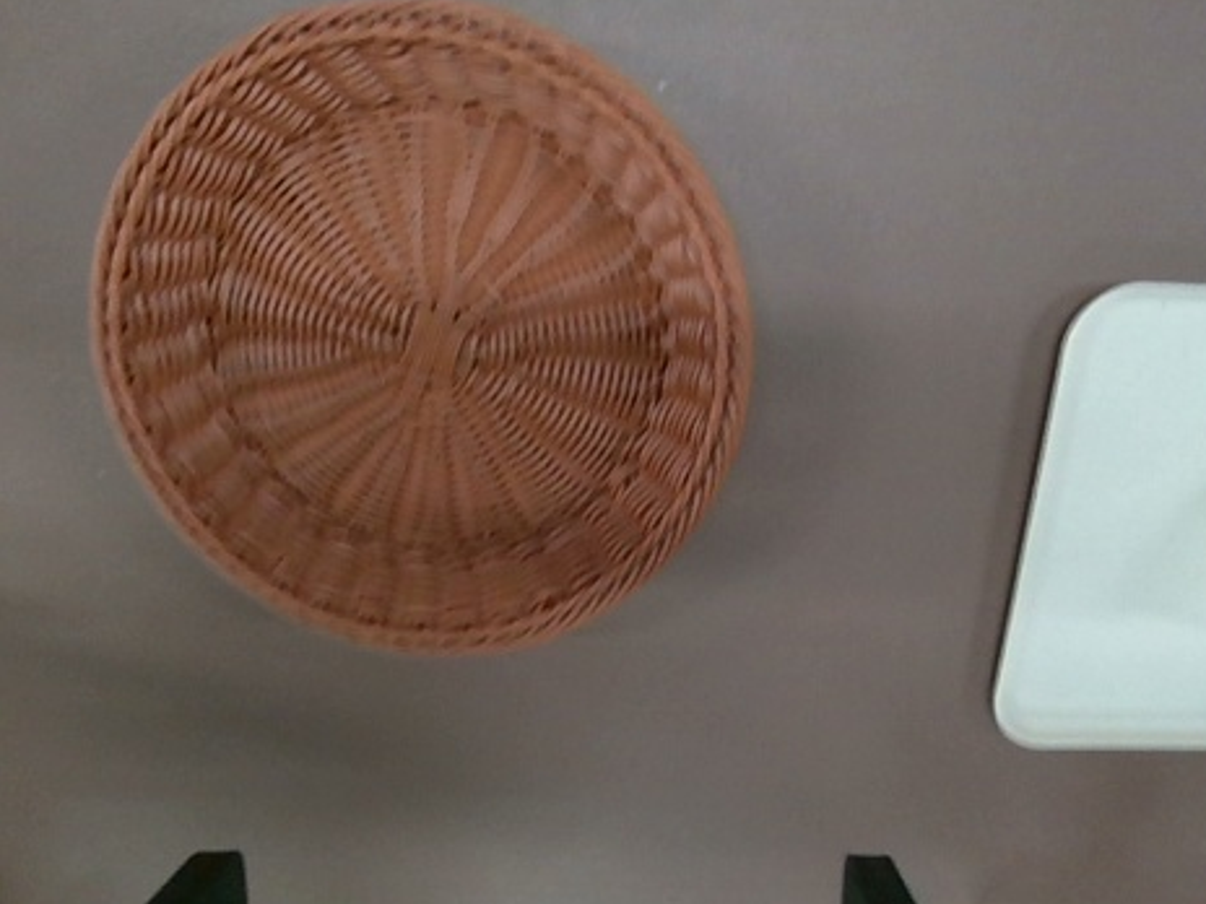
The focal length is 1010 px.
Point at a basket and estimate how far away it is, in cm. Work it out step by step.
Pixel: (422, 300)
Edge pixels: (94, 326), (749, 326)
Size in the image = 749 − 94 = 655 px
Physical size ≈ 28.8 cm
Depth = focal length × physical size / size in the image = 1010 × 28.8 / 655 = 44.4 cm
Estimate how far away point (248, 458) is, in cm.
50.3
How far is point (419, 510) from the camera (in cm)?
52.1
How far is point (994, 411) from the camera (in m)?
0.524
